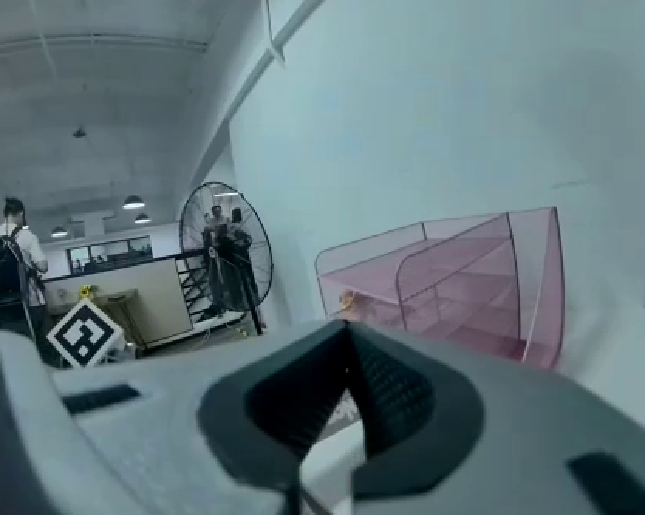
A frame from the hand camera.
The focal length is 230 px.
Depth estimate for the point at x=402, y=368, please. 7.4cm
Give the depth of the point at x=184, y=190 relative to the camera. 415.1cm
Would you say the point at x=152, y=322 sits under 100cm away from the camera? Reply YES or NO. NO
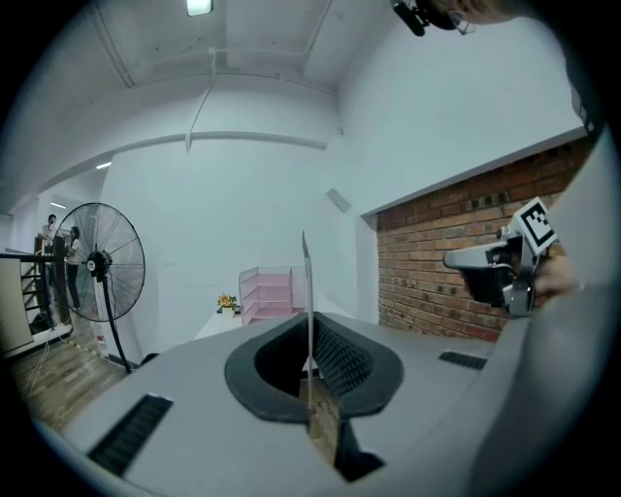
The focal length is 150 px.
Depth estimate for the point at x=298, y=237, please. 110.1cm
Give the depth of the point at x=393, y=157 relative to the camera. 72.1cm
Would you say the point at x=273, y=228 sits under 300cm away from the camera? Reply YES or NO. YES
